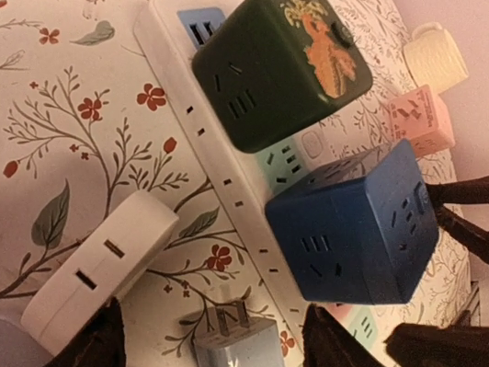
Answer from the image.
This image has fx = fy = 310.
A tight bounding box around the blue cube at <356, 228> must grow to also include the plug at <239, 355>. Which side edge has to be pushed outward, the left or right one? left
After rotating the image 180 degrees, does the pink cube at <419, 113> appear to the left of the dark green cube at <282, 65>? yes
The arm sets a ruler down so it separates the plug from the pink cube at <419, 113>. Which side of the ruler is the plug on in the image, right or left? left
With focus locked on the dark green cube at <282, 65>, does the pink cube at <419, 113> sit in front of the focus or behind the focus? behind the focus
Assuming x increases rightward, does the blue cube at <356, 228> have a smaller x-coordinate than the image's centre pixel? no
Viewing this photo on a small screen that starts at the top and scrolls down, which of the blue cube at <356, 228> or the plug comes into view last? the plug
